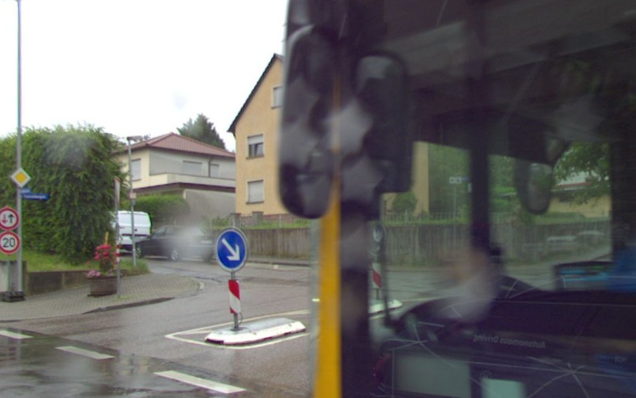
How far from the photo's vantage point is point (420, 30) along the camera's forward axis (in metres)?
1.81

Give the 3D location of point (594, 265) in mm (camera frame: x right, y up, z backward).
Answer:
(8836, -2065, -20118)

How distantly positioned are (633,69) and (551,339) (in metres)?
4.05

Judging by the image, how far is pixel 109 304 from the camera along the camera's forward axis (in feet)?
49.1

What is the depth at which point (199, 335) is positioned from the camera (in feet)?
33.5

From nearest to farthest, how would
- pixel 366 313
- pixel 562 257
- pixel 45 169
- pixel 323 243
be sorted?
pixel 366 313 < pixel 45 169 < pixel 562 257 < pixel 323 243

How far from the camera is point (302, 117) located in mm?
37089

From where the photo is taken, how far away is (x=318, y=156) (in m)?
36.1

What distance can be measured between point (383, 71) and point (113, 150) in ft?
70.6

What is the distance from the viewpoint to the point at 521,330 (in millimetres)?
9209

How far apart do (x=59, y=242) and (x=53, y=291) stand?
1847mm

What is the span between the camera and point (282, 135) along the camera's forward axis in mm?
38253

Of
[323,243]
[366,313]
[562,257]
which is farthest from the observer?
[323,243]

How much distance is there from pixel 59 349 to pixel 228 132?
2344 centimetres

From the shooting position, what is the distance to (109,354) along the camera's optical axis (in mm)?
16930

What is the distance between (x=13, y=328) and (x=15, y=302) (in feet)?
18.2

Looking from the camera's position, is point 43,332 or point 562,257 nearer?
point 43,332

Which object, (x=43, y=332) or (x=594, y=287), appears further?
(x=594, y=287)

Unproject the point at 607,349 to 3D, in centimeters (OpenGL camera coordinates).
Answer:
(368, -185, -797)

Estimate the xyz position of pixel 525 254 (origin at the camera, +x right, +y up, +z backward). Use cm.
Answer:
(715, -185, -2181)

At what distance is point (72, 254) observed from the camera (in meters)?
19.8

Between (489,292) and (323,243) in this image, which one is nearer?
(489,292)

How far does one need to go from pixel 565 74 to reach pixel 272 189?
108 feet
